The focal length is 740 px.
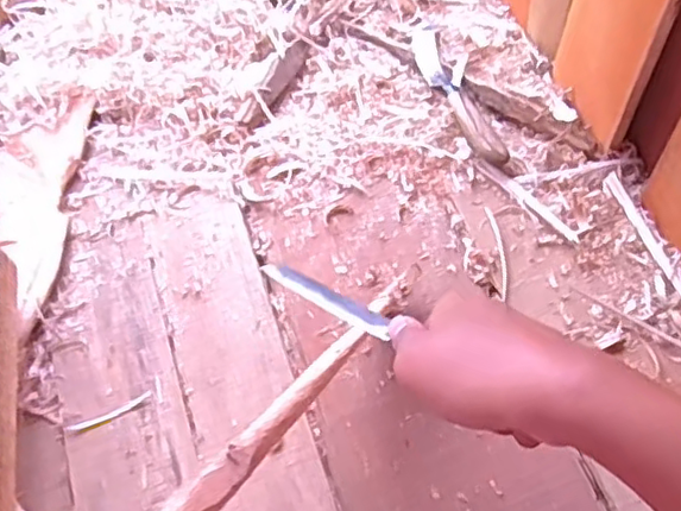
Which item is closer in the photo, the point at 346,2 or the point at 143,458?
the point at 143,458

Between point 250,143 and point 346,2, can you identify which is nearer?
point 250,143

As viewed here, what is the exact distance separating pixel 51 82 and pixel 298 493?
1.478ft

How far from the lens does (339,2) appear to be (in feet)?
2.58

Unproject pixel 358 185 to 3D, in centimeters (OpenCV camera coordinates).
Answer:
(1.8, -6.5, 68.7)

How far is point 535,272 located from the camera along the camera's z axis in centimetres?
62.1

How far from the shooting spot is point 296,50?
0.76 meters

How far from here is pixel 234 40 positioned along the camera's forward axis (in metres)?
0.76

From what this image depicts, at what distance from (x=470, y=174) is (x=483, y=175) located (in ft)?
0.04

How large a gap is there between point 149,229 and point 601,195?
40.8cm

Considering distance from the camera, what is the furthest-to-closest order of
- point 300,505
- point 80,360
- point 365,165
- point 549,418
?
point 365,165 → point 80,360 → point 300,505 → point 549,418

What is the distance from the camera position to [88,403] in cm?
59.8

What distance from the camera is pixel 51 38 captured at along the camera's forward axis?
0.76 meters

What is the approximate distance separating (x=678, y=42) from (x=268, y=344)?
0.40 meters

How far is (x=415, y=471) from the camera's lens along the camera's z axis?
553 millimetres

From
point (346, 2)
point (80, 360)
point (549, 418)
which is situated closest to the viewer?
point (549, 418)

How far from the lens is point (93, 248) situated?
0.67m

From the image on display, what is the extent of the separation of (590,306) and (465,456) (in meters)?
0.16

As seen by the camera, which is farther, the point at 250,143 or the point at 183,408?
the point at 250,143

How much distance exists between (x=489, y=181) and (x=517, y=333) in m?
0.34

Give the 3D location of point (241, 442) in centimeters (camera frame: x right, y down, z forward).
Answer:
(-3.6, 6.9, 28.0)

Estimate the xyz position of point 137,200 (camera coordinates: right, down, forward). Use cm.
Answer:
(-18.3, -5.1, 69.5)

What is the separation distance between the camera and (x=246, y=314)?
2.038ft
